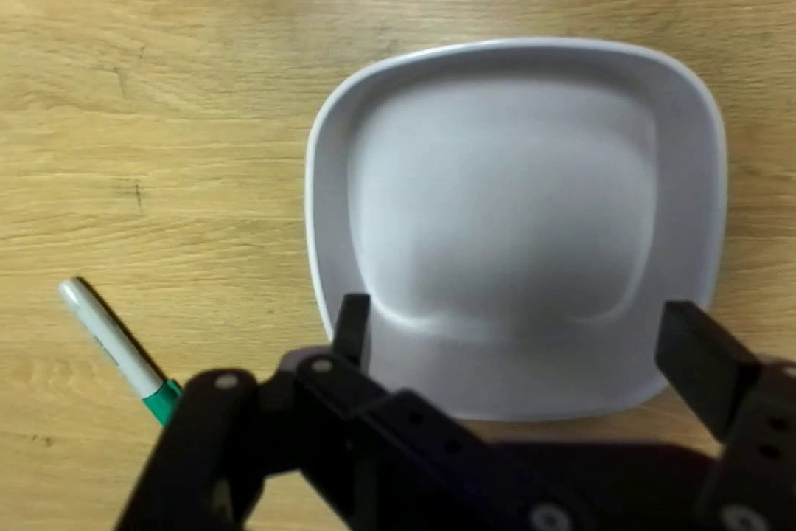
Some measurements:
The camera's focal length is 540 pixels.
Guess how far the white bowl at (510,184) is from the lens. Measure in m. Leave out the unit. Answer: 0.29
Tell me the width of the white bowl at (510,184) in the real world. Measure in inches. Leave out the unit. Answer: 7
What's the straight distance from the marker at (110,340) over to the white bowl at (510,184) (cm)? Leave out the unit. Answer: 26
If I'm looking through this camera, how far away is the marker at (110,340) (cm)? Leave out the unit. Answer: 34
